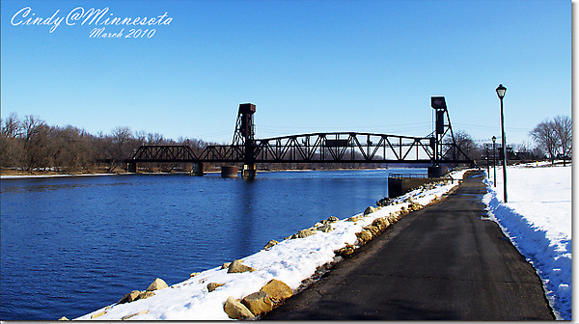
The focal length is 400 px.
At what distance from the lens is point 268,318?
6.73 m

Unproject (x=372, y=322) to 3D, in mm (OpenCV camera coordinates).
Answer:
(1313, 2528, 6250)

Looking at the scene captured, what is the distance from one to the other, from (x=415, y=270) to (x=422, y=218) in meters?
10.0

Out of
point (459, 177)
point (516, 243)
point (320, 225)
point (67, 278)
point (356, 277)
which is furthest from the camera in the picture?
point (459, 177)

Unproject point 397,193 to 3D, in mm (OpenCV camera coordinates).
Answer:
(15796, 4604, 58312)

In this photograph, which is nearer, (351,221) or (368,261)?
(368,261)

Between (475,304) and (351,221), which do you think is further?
(351,221)

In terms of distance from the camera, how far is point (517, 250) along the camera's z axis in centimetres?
1120

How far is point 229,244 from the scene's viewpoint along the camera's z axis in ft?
71.7

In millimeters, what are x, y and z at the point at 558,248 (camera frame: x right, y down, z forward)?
(6518, 2095, 9633)

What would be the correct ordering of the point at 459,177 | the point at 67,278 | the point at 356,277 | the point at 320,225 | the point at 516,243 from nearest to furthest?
the point at 356,277, the point at 516,243, the point at 67,278, the point at 320,225, the point at 459,177

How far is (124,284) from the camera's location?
1488 cm

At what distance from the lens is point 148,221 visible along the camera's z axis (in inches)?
1252

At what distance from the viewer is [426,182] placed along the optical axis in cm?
5809

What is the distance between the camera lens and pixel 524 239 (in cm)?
1234

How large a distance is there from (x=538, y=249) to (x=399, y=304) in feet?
19.7

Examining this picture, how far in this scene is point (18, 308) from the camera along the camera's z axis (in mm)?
13148

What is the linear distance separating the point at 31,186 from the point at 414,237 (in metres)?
78.9

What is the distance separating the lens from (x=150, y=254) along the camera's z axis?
19.7 meters

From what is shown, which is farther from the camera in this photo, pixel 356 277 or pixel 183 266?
pixel 183 266

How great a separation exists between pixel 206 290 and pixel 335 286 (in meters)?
2.65

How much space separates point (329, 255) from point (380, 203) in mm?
29707

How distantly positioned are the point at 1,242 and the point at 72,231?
411 cm
